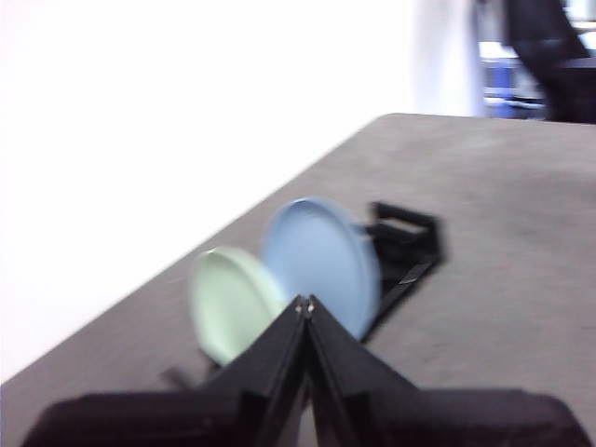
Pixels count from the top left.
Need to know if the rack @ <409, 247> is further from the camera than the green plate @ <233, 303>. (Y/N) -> Y
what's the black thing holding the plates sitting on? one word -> table
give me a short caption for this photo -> gripper approaching two plates in a rack
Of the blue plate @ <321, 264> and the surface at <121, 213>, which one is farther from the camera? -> the surface at <121, 213>
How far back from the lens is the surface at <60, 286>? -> 27.4 in
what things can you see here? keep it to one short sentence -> a green plate and a blue plate in a black rack on a grey tabletop, with a dark gripper in front.
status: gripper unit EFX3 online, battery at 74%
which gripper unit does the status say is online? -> unit EFX3
